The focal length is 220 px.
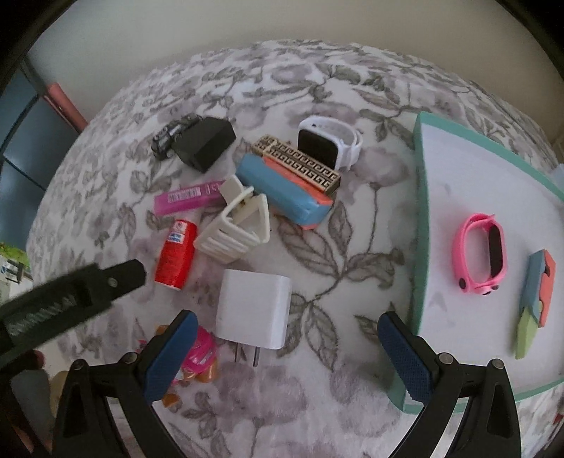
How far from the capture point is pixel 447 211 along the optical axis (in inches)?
5.36

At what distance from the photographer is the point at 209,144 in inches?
6.76

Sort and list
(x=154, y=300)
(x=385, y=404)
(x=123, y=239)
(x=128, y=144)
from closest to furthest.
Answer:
(x=385, y=404), (x=154, y=300), (x=123, y=239), (x=128, y=144)

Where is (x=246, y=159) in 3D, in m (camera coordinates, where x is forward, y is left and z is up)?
(0.137, 0.027, 0.060)

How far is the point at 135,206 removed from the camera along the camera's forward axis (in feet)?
0.635

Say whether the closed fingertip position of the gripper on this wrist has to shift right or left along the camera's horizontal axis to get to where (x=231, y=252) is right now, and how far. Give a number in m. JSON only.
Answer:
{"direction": "left", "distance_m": 0.036}

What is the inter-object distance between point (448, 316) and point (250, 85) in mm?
330

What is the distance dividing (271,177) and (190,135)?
0.114 m

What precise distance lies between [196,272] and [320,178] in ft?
0.381

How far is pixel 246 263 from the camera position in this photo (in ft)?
0.499

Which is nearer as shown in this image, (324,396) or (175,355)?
(175,355)

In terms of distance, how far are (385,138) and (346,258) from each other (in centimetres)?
12.5

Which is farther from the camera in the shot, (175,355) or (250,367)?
(250,367)

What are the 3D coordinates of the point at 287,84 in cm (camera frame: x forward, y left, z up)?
(22.1, -0.2, 21.1)

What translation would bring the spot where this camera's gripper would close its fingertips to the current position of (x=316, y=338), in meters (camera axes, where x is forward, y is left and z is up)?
(-0.001, -0.018, -0.021)

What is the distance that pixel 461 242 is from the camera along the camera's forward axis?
114 mm

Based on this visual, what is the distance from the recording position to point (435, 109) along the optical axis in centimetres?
17.5

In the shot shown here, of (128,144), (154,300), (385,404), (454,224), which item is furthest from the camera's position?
(128,144)

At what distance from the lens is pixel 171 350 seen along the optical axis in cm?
7.5

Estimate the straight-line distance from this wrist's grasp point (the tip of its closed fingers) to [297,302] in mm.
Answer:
11

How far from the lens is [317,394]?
11.6cm

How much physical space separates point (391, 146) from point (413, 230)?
0.085 meters

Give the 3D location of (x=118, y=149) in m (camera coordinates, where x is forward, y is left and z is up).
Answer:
(0.250, 0.274, 0.163)

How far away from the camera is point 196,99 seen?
0.766 feet

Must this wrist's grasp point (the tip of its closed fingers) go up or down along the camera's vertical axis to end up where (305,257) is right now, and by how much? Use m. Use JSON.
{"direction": "up", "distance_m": 0.030}

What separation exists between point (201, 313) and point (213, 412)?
0.078 metres

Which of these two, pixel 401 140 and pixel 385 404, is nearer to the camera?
pixel 385 404
